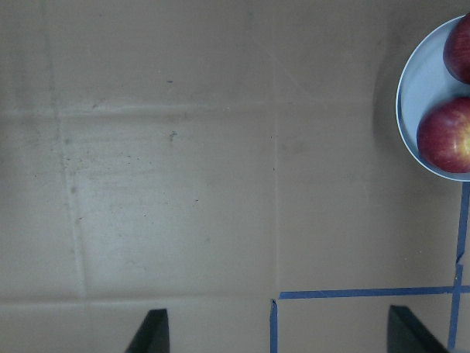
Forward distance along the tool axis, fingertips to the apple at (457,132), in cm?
About 20.4 centimetres.
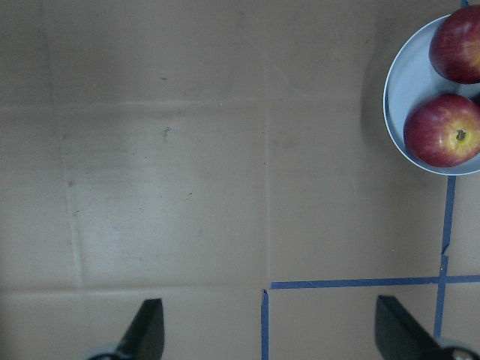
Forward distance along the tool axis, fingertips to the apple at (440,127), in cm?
About 20.4 centimetres.
